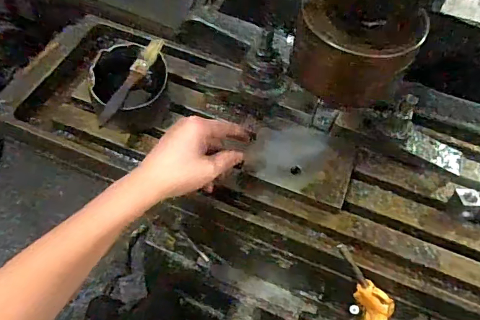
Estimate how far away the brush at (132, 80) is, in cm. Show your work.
Edges: (159, 39), (102, 126)
Physical span parallel to the image plane ≈ 13.6 cm
Span in pixels = √((159 - 102)² + (126 - 39)²) = 104 px
Focal length ≈ 420 px
Distance from the camera = focal length × physical span / span in pixels = 420 × 13.6 / 104 = 54.9 cm
